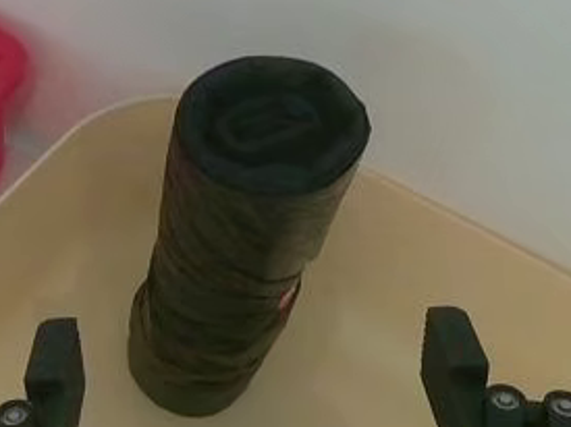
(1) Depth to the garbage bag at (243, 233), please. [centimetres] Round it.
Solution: The camera is 20 centimetres from the garbage bag at (243, 233).
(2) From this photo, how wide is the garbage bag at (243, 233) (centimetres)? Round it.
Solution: About 4 centimetres, judging by the image.
